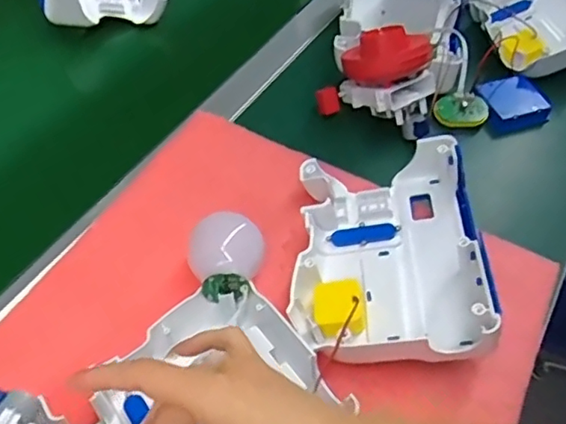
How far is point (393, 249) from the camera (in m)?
0.418
